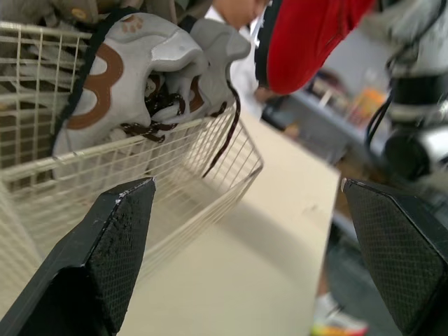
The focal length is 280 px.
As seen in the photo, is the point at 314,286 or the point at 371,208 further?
the point at 314,286

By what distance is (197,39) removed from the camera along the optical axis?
248 millimetres

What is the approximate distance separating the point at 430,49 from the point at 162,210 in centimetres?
34.2

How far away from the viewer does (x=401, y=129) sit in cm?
33.9

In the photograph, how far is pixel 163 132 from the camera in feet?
0.685

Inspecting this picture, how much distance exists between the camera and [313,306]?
34.6cm

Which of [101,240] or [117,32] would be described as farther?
[117,32]

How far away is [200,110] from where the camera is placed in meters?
0.260

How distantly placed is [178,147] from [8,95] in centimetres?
13.6

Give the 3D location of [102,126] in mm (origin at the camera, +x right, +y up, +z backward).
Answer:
(-84, 28, -187)

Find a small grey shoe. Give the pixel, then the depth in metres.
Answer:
(133,78), 0.180 metres

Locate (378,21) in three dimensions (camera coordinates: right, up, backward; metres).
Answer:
(0.154, 0.145, -0.272)

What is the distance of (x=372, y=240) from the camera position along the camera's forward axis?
82 mm

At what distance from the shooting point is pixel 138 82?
0.181 metres

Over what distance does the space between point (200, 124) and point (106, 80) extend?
0.102 m

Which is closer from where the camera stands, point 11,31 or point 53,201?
point 11,31

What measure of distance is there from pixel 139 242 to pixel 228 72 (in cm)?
20.9

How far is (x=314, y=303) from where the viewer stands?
0.352m
